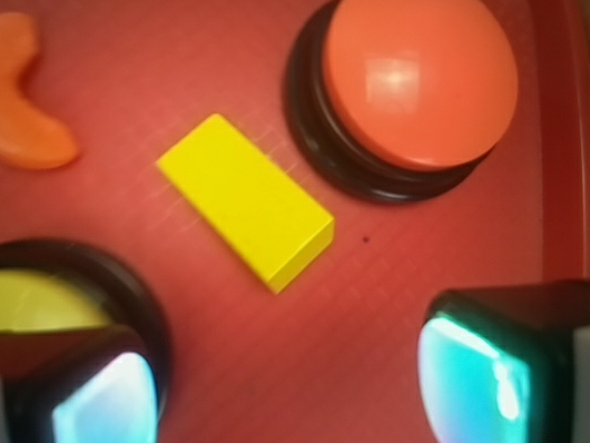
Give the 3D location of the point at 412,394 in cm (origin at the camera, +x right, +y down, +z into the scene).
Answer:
(4.8, 7.0, 14.8)

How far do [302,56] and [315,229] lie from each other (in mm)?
64

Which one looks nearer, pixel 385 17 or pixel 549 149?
pixel 385 17

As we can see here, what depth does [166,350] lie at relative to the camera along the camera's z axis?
0.414 ft

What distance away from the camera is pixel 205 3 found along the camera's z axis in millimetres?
143

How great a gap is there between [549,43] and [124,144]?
0.195m

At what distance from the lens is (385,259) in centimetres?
14.9

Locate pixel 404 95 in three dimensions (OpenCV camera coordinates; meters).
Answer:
(0.035, -0.040, 0.116)

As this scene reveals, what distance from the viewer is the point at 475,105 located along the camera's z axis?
12.0 cm

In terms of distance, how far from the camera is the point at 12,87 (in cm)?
11.8

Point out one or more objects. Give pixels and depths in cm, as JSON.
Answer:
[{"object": "tray", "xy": [422, 277], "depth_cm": 15.1}]

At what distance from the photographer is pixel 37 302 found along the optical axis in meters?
0.093

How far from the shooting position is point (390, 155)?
120 millimetres

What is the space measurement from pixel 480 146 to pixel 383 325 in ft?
0.251

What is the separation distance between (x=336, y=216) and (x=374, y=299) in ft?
0.120

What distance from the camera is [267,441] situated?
136mm

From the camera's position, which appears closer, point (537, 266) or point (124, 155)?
point (124, 155)

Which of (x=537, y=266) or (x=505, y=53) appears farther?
(x=537, y=266)
